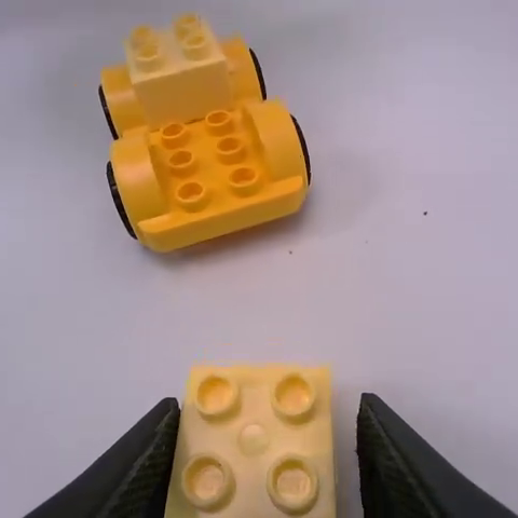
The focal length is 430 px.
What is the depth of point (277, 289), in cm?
12.8
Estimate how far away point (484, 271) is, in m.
0.124
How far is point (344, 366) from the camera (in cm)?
11.2
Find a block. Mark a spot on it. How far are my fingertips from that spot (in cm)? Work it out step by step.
Where the fingertips would meet: pixel (270, 419), depth ≈ 9.5 cm
Block: pixel (256, 436), depth ≈ 8.3 cm
Forward = object depth − fingertip depth = 8.3 − 9.5 = -1.2 cm
Right of the fingertips ≈ -0.3 cm
Down from the fingertips ≈ -0.1 cm
Total distance = √(forward² + right² + down²) = √((-1.2)² + (-0.3)² + (-0.1)²) = 1.2 cm
